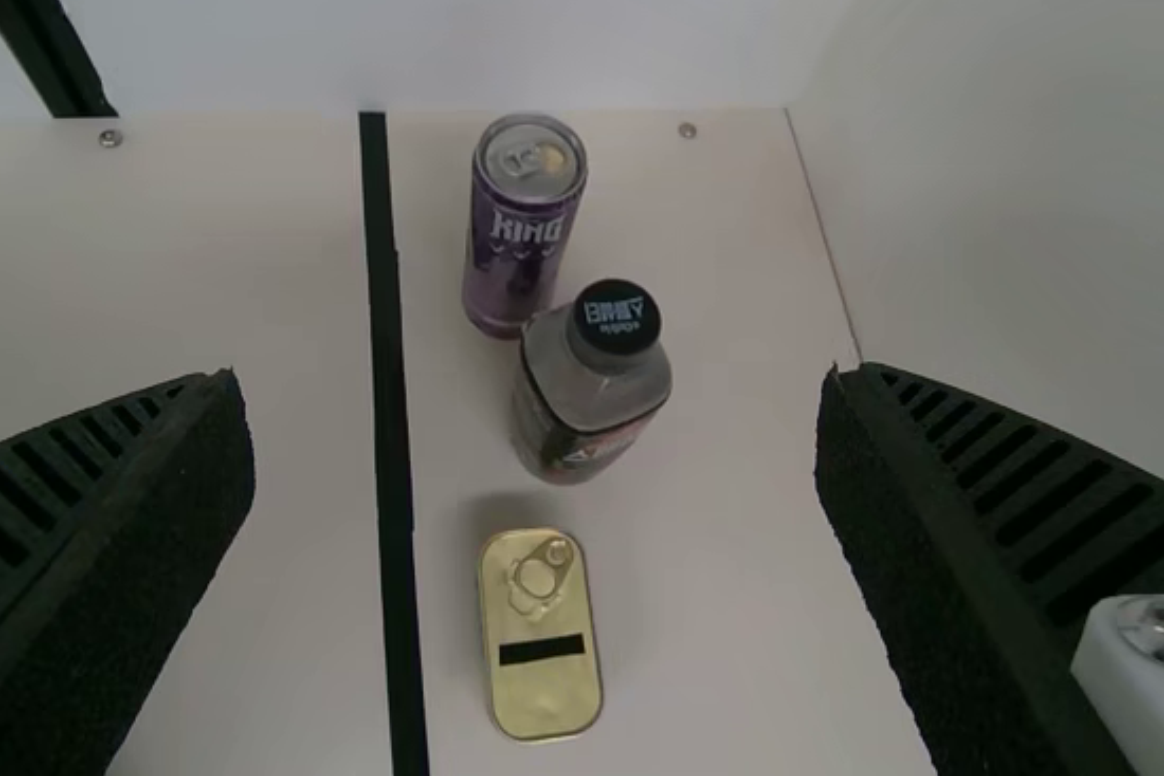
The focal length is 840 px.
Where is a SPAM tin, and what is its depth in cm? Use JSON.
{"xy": [542, 673], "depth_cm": 40.4}
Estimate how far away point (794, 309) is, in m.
0.57
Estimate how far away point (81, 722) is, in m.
0.07
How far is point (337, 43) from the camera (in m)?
0.52
